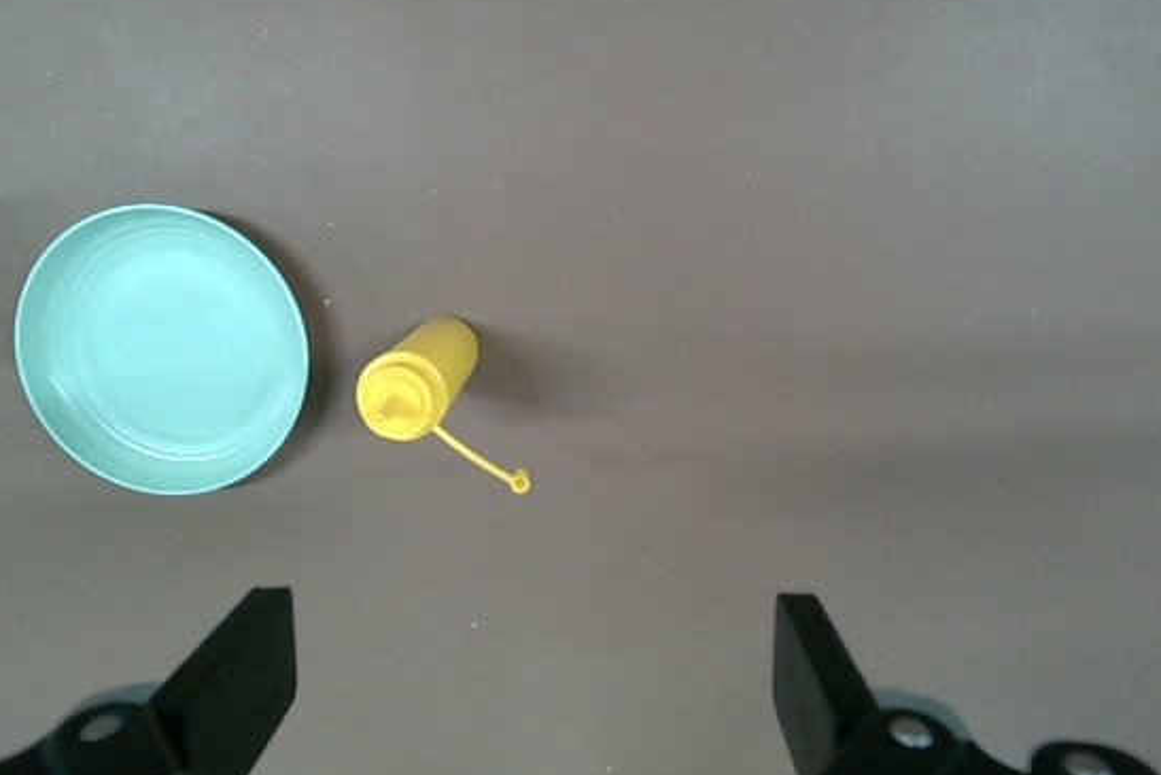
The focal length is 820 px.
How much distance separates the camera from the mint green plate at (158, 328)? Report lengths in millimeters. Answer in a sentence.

Seen from the camera, the mint green plate at (158, 328) lies at a depth of 562 millimeters.

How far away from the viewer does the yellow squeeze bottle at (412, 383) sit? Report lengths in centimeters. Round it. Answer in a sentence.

The yellow squeeze bottle at (412, 383) lies at roughly 42 centimeters from the camera.

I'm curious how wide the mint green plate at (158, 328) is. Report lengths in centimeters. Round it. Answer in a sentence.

The real-world width of the mint green plate at (158, 328) is close to 20 centimeters.

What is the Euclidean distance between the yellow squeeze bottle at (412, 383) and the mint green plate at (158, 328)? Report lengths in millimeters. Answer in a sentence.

The yellow squeeze bottle at (412, 383) and the mint green plate at (158, 328) sit about 255 millimeters from each other.

